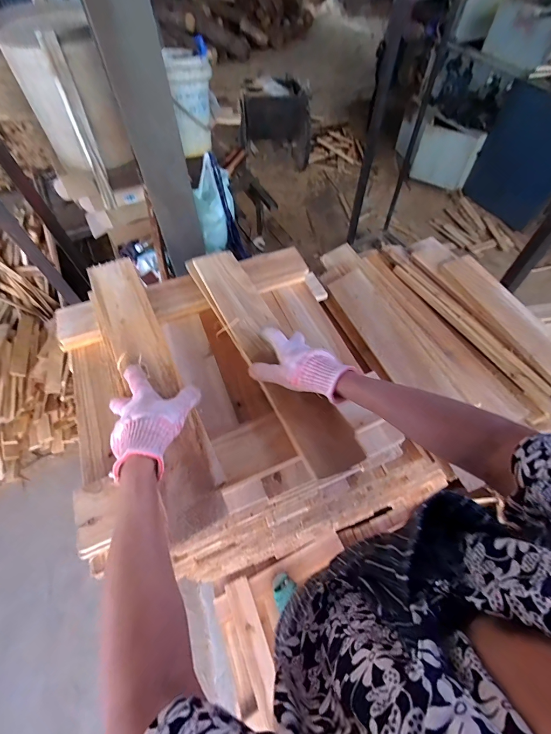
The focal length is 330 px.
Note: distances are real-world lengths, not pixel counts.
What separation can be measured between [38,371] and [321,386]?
71.97 inches

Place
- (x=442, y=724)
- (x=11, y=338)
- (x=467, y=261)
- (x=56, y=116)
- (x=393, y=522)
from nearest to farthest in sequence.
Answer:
1. (x=442, y=724)
2. (x=467, y=261)
3. (x=56, y=116)
4. (x=393, y=522)
5. (x=11, y=338)

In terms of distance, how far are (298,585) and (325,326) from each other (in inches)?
39.56

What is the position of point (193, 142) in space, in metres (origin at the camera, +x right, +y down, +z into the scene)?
(-0.263, -0.723, 1.058)

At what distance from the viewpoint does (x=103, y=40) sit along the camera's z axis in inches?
25.85

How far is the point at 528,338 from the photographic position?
0.653m

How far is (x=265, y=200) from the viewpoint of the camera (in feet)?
6.603

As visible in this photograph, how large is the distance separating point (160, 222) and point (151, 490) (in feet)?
2.832

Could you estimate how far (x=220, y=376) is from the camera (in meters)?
0.587

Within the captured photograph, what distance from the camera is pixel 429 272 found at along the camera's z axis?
0.793 m

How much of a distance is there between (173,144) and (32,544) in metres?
2.170

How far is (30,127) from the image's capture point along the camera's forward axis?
3.924ft

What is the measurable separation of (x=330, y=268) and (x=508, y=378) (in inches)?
17.90

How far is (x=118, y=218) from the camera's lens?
1394 mm

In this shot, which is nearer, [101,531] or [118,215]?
[101,531]

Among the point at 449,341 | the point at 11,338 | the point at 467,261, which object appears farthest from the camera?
the point at 11,338

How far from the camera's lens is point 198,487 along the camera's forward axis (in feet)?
1.351

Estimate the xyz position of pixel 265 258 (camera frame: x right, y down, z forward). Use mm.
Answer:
(-22, -239, 727)

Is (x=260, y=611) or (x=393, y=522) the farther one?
(x=393, y=522)

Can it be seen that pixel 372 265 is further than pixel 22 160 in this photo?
No

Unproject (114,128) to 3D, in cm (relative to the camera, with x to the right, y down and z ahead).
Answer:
(-47.2, -69.7, 96.1)

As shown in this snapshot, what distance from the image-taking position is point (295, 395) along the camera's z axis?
0.498 meters

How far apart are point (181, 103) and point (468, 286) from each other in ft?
3.143
